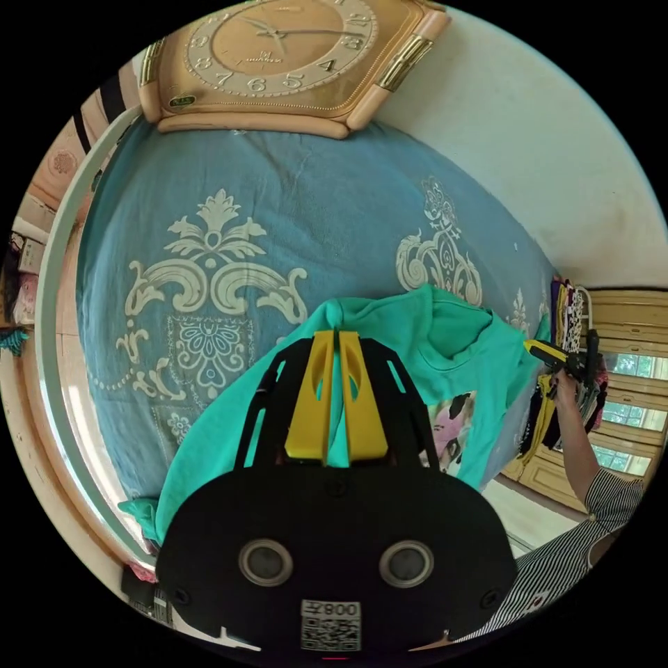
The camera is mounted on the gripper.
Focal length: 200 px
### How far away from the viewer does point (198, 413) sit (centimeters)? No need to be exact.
approx. 23 cm

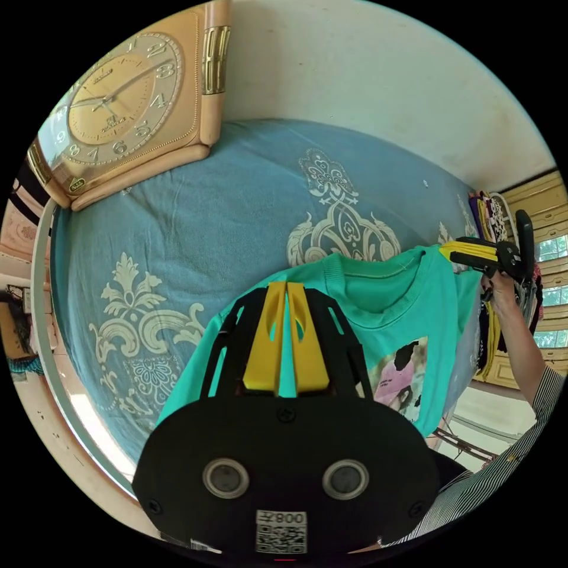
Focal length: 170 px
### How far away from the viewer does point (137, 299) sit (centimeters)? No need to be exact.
approx. 22 cm

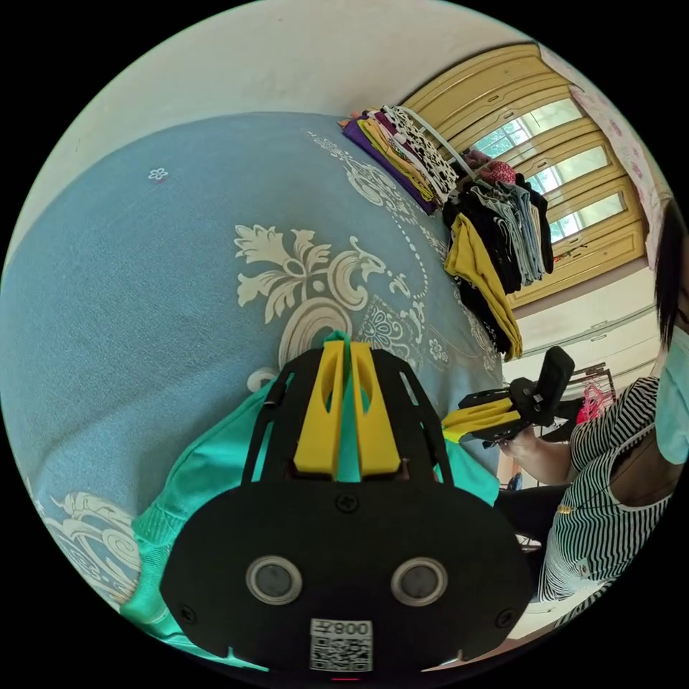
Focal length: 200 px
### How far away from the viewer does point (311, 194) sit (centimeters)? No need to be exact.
approx. 28 cm

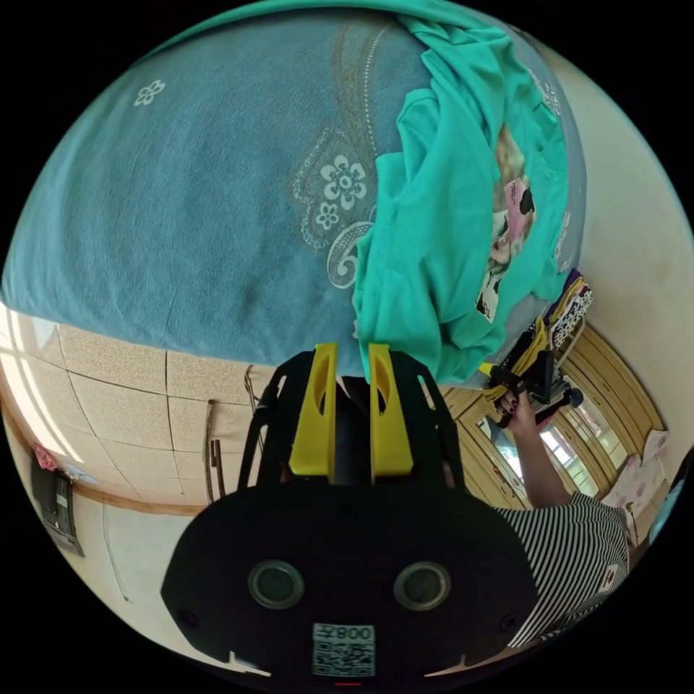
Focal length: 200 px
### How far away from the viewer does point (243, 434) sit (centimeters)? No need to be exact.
approx. 130 cm

